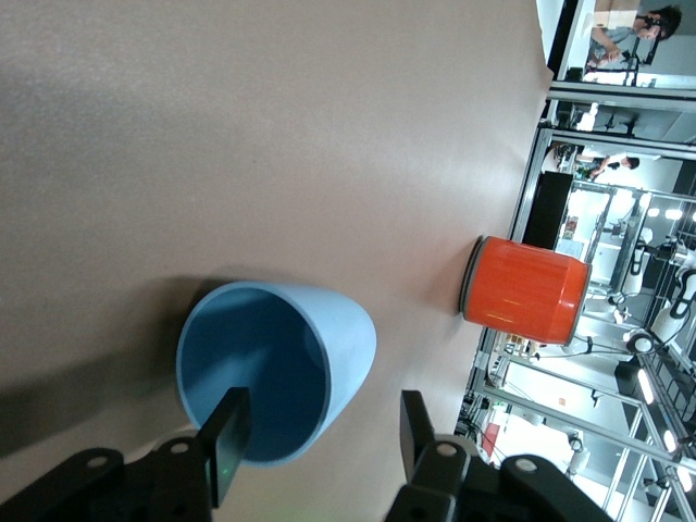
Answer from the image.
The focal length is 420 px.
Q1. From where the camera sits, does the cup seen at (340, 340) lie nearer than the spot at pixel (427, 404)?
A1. Yes

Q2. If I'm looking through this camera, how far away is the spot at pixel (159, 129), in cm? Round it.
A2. Roughly 15 cm

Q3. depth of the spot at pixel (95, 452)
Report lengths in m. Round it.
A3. Roughly 0.11 m

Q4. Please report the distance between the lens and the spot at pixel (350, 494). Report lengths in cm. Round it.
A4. Roughly 50 cm

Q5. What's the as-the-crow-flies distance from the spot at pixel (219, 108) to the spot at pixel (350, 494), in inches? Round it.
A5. Roughly 18 in

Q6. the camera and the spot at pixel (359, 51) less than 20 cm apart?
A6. No

